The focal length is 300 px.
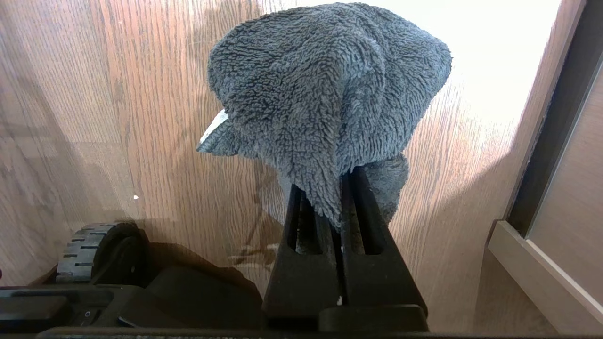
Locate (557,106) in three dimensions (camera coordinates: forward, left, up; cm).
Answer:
(49.4, -41.9, 10.7)

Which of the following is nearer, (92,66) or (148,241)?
(92,66)

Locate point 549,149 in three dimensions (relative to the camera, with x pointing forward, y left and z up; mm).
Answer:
(513, -421, 39)

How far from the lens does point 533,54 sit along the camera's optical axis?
45.9 centimetres

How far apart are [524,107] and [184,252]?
2.130 ft

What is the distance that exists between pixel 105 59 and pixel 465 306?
2.744 feet

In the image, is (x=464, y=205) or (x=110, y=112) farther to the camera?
(x=464, y=205)

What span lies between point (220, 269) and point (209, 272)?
0.077 feet

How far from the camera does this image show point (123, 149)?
491mm

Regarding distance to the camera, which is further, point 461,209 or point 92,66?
point 461,209

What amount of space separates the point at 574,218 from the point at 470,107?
24.4 centimetres

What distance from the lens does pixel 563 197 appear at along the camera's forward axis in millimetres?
496

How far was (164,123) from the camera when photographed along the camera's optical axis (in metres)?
0.471

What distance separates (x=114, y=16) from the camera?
406 mm

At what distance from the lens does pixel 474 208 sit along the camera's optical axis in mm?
572

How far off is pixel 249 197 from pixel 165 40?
0.884 feet

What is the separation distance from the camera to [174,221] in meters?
0.549

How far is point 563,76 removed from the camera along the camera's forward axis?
1.567 ft

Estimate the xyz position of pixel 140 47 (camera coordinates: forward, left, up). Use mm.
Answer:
(422, 226, 174)

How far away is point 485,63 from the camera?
1.483 ft

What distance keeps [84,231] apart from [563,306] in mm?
765
